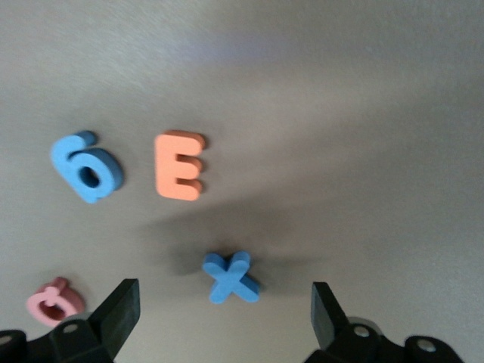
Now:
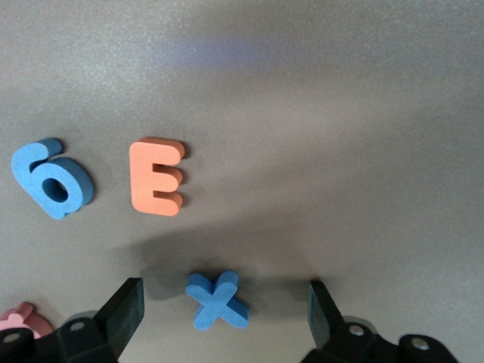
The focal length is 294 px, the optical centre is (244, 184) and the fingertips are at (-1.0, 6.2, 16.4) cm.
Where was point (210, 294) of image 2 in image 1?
[225, 271]
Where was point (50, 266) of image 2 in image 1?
[82, 245]
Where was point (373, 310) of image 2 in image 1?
[373, 288]
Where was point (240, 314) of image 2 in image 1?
[251, 290]
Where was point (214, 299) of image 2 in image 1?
[228, 276]
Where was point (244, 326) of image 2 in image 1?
[255, 300]
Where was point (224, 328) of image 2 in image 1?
[236, 302]
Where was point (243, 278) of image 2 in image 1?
[255, 257]
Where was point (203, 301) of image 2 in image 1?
[218, 277]
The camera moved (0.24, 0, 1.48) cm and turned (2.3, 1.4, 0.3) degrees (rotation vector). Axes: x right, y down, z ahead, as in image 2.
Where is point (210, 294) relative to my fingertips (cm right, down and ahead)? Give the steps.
Same point in image 1: (225, 271)
Lens distortion: small
Without the rotation = (225, 271) rotated by (-2.3, -1.4, -0.3) degrees = (218, 284)
Parallax in y = 284 - 294 = -10 px
Pixels from centre = 284 - 184 = 100 px
Depth = (focal length * move down - pixels from centre * move ahead) / parallax = (294 * 0 - 100 * 1.48) / (-10) = (0 - 148) / (-10) = -148 / (-10) = 14.8 cm
Right of the camera = (x - centre x) * depth / focal length = (210 - 244) * 14.8 / 294 = -1.7 cm
Down from the camera = (y - centre y) * depth / focal length = (294 - 184) * 14.8 / 294 = 5.5 cm
From the fingertips = (right, down, depth) - fingertips = (-1.7, 5.5, 14.8) - (-1.0, 6.2, 16.4) = (-0.7, -0.7, -1.6) cm
Between the fingers? yes
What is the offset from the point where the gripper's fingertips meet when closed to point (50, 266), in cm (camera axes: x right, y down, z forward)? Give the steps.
Same point in image 1: (82, 245)
Lens distortion: small
Without the rotation = (82, 245) rotated by (-2.3, -1.4, -0.3) degrees = (71, 259)
Parallax in x = 71 - 50 = 21 px
Pixels from centre = 71 - 244 = -173 px
Depth = (focal length * move right - pixels from centre * move ahead) / parallax = (294 * 0.24 - (-173) * 1.48) / 21 = (70.56 - (-256.04)) / 21 = 326.6 / 21 = 15.6 cm
Right of the camera = (x - centre x) * depth / focal length = (50 - 244) * 15.6 / 294 = -10.3 cm
Down from the camera = (y - centre y) * depth / focal length = (266 - 184) * 15.6 / 294 = 4.4 cm
From the fingertips = (right, down, depth) - fingertips = (-10.3, 4.4, 15.6) - (-1.0, 6.2, 16.4) = (-9.3, -1.8, -0.8) cm
Between the fingers? no
